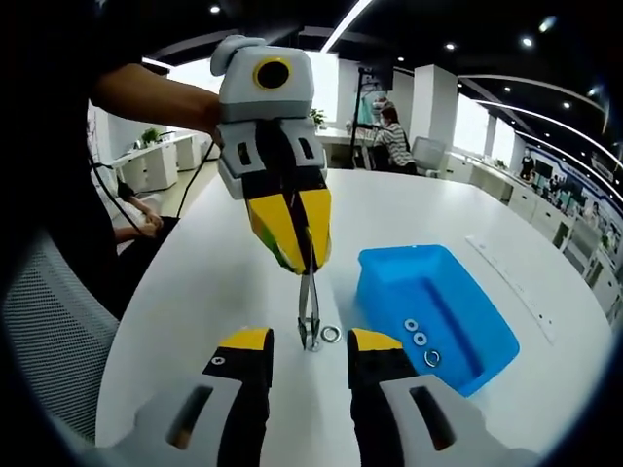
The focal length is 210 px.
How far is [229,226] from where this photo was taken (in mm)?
335

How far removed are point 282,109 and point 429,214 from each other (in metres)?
0.42

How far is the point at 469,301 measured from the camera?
168 mm

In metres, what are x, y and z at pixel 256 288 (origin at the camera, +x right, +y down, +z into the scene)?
(-0.063, 0.057, 0.224)

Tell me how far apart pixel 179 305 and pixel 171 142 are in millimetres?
3549

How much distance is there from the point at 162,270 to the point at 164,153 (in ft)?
10.48

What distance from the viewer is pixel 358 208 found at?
16.55 inches

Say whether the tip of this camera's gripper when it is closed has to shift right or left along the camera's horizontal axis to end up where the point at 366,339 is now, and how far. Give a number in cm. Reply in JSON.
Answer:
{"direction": "right", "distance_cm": 2.3}

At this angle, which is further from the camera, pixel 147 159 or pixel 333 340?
pixel 147 159

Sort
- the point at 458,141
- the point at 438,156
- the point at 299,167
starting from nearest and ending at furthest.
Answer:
the point at 299,167 < the point at 438,156 < the point at 458,141

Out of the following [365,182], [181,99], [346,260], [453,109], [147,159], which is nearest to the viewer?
[181,99]

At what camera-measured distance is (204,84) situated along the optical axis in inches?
110.22

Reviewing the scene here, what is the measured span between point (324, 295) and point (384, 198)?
347 mm

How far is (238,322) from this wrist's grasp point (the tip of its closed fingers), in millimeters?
99

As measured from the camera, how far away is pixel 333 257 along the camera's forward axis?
280mm

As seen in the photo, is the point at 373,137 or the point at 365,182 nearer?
the point at 365,182

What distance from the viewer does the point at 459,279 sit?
0.19 m

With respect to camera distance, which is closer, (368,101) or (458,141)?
(368,101)

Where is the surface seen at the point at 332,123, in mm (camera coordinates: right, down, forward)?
(419, -2373, 3771)

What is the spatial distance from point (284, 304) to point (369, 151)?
2.29 metres

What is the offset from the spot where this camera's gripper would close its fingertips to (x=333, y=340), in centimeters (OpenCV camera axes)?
(1.6, 3.4, 5.0)

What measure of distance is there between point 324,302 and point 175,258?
0.22 meters

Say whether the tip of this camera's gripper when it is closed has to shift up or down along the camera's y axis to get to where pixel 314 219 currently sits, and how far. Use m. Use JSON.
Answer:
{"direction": "up", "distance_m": 0.072}

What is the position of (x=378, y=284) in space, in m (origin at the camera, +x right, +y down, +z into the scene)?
(0.057, 0.040, 0.170)

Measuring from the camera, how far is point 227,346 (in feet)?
0.27

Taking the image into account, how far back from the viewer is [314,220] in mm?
117

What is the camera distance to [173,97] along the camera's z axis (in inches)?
6.42
